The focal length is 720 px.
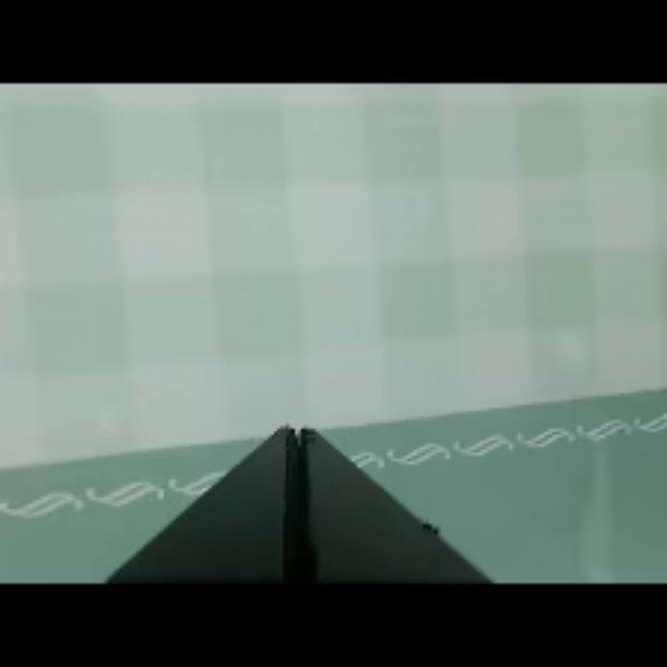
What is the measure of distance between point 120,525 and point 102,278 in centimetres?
10.8

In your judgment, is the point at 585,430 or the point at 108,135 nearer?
the point at 108,135

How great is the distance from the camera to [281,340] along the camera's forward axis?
1.074 feet

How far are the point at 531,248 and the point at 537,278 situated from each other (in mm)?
15

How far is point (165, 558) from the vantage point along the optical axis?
0.115 meters

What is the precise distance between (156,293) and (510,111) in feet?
0.642

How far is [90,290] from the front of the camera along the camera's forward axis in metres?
0.306

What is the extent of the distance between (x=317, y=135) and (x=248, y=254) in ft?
0.211

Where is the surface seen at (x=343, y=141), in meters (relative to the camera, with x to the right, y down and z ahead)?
(0.015, -0.095, 0.333)

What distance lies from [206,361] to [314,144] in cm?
11.1

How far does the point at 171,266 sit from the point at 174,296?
0.013m

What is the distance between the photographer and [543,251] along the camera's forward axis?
36.1 centimetres

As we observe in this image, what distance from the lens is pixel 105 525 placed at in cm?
30.9

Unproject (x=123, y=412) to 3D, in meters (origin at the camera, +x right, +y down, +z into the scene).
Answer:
(-0.081, 0.029, 0.310)

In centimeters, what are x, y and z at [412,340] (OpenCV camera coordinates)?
(4.9, -0.2, 34.4)

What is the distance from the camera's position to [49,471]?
0.303 metres

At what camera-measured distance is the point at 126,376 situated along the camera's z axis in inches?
12.22

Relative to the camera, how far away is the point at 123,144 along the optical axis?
308 millimetres

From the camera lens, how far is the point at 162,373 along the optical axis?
31.4cm
